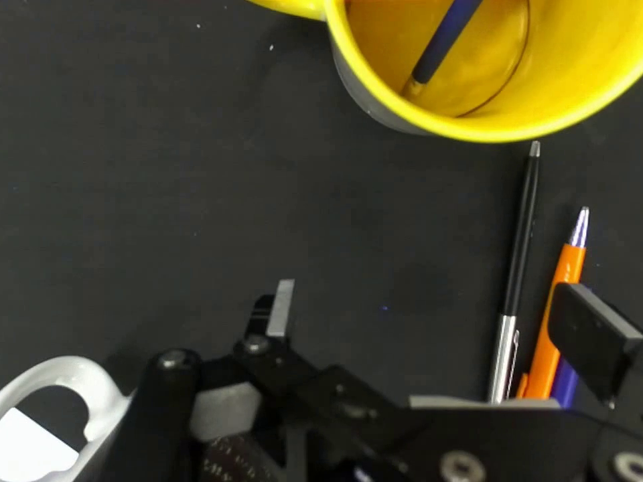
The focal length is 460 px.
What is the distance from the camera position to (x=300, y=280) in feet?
0.710

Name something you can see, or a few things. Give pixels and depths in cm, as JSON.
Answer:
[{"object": "blue pen", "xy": [564, 387], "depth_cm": 21.3}, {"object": "orange pen", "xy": [566, 265], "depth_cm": 19.9}]

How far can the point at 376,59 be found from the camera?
0.608 feet

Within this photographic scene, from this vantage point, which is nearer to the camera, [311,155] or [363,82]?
[363,82]

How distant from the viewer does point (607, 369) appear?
4.76 inches

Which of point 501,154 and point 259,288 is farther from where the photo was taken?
point 259,288

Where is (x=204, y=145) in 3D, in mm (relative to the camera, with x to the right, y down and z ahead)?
(-52, -42, 204)

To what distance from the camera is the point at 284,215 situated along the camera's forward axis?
209mm

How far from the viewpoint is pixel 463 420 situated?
0.083 meters

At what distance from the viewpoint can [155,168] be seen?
0.208 metres

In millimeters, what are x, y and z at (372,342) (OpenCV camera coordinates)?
(25, 49, 221)

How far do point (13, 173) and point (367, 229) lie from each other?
0.163 meters

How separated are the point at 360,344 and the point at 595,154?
5.31 inches

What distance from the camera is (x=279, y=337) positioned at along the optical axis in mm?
120

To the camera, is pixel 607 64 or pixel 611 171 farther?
pixel 611 171

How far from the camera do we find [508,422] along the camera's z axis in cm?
8.3

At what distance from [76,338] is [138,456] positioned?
177 mm

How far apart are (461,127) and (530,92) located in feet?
0.192
